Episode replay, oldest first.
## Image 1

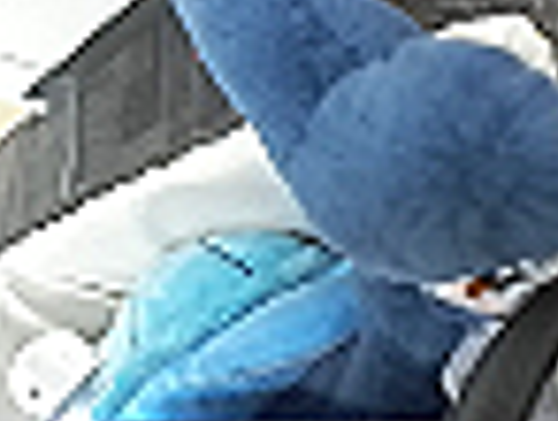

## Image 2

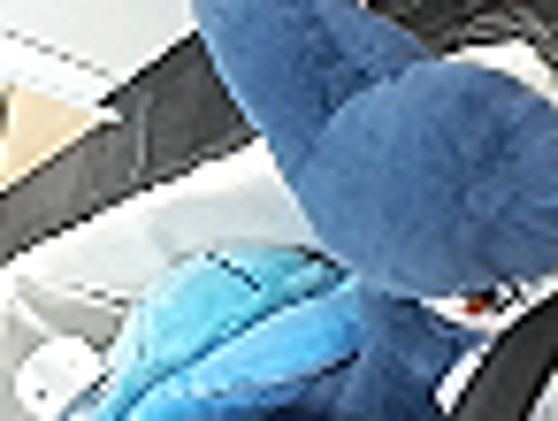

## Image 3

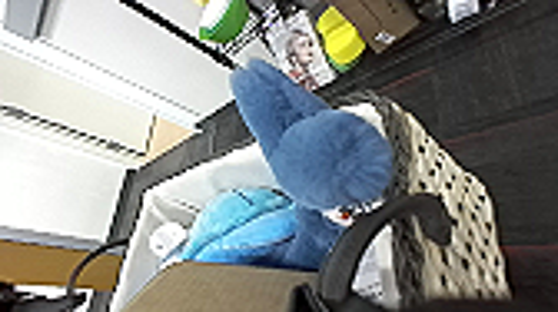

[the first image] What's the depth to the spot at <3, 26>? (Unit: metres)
about 1.77 m
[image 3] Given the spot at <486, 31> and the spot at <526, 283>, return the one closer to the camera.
the spot at <526, 283>
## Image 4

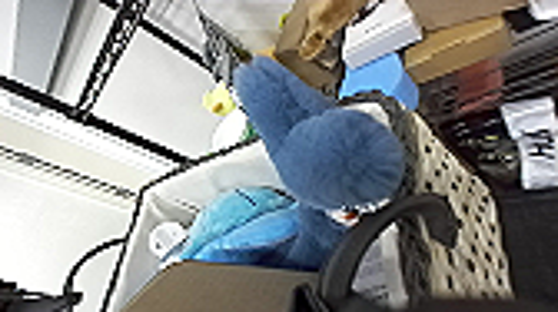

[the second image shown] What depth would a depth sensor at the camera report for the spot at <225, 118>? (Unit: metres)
about 1.74 m
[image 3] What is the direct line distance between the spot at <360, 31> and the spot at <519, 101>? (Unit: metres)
about 0.48 m
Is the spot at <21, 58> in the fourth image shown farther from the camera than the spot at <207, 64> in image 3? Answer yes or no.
no
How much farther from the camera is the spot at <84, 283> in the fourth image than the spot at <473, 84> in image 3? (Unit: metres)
0.41 m
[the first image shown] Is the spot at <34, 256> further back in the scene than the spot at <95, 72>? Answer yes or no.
no
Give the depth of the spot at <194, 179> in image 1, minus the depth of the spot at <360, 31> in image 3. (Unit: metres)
-0.53 m
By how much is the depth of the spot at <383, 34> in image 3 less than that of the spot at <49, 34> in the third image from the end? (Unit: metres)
1.03 m
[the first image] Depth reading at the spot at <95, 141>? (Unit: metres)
about 1.83 m
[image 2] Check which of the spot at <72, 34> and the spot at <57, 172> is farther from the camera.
the spot at <57, 172>
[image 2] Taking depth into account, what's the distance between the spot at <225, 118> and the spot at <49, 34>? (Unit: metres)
about 0.59 m
